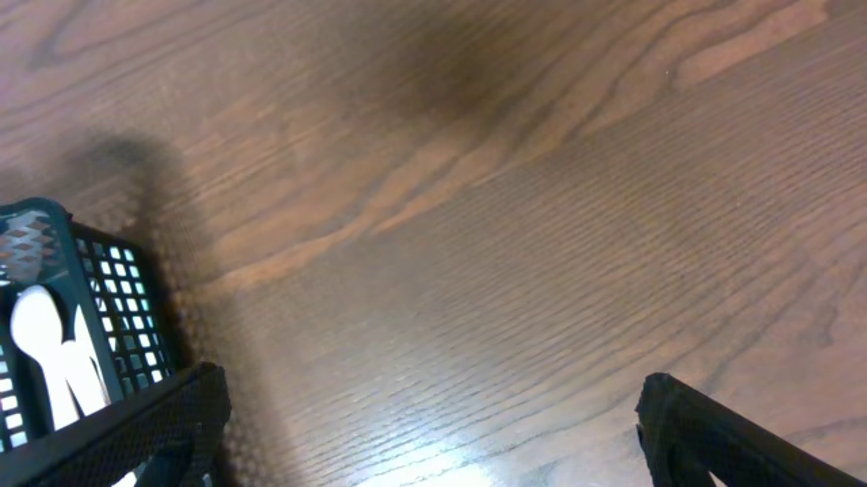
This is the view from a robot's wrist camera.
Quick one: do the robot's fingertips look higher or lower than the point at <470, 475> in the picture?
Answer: higher
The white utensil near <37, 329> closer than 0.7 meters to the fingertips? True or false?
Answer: true
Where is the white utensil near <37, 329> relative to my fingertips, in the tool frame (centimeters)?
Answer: left 27.8 centimeters; down 11.3 centimeters; forward 17.9 centimeters
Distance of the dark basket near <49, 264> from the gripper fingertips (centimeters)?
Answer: about 34.0 centimeters
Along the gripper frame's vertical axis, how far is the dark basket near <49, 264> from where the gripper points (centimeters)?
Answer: down 7.0 centimeters
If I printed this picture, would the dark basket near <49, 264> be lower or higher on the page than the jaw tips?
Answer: higher
